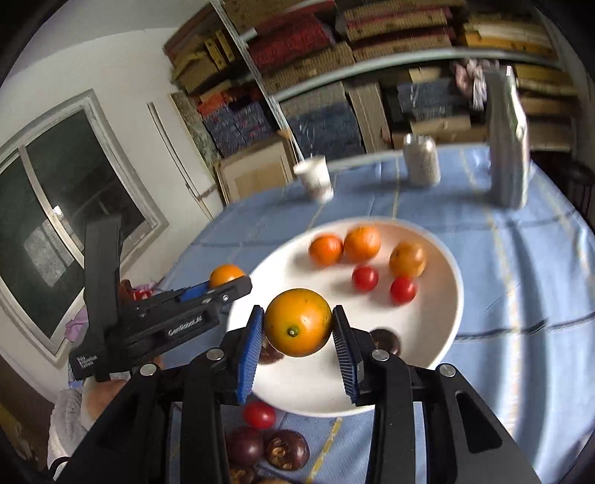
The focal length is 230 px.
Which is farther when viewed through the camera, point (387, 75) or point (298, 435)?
point (387, 75)

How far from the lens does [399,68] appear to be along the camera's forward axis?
0.827m

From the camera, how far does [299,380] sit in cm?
19.4

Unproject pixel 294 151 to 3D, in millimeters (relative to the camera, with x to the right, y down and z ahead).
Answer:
(-26, -607, 1271)

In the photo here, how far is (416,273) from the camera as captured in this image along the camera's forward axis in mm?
213

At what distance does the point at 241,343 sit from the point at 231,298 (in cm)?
11.4

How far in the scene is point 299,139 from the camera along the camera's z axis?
1.270 meters

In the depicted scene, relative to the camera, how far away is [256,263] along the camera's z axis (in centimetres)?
40.2

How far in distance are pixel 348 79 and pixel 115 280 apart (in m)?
1.402

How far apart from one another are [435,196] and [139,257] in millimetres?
1431

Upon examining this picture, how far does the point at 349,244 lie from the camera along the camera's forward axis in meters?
0.273

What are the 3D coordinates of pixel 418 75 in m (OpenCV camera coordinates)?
(0.605, -0.906, 0.779)

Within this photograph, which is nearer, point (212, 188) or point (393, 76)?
point (393, 76)

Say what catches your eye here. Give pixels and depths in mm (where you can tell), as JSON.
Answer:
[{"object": "grey knit sleeve", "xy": [67, 413]}, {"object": "dark fruit", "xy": [270, 354], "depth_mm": 211}, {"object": "tomato", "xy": [259, 415], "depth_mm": 164}]

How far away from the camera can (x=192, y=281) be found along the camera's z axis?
0.449 meters

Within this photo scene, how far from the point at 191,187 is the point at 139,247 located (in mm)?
548

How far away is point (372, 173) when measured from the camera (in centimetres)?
48.5

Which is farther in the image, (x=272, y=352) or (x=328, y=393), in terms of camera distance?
(x=272, y=352)
